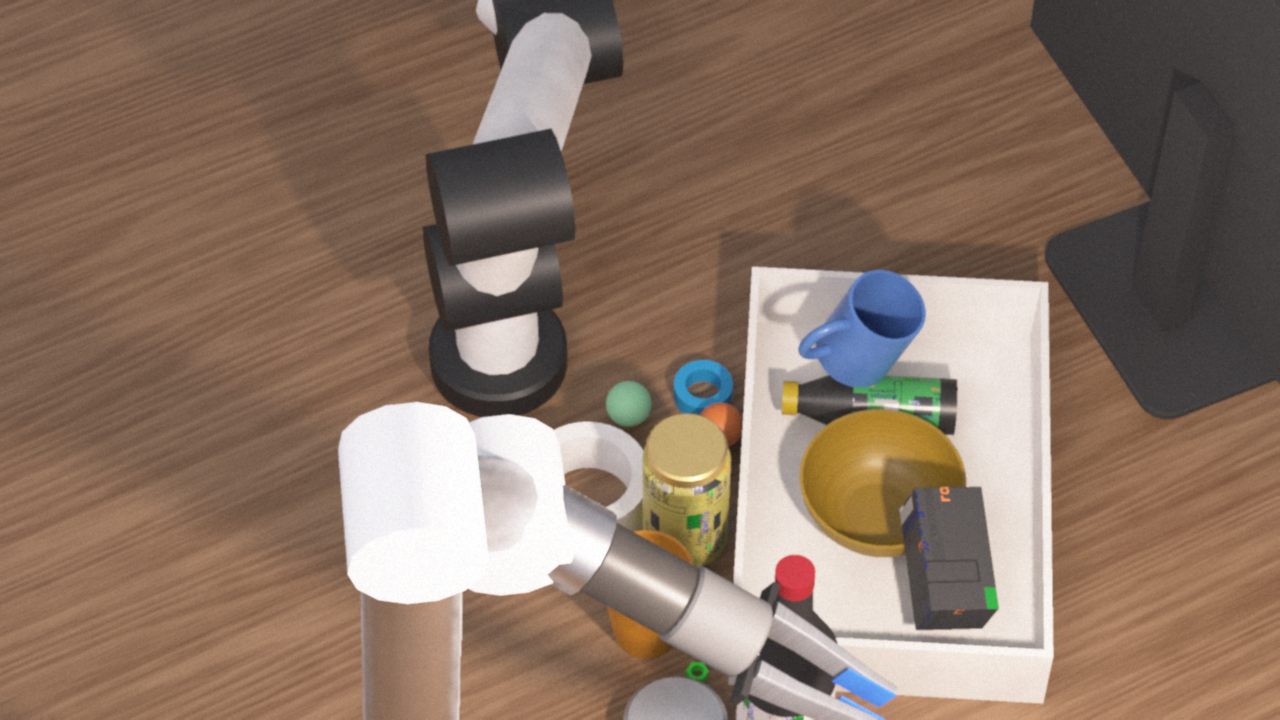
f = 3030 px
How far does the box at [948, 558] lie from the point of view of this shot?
8.1 ft from the camera.

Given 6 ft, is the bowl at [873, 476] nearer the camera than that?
no

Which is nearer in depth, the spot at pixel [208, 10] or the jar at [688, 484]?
The jar at [688, 484].

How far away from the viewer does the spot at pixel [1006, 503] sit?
Roughly 8.6 ft.

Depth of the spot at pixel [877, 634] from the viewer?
It's 8.3 ft away.

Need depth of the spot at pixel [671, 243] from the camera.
About 9.1 ft from the camera.

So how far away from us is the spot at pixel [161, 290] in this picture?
About 9.0 ft.

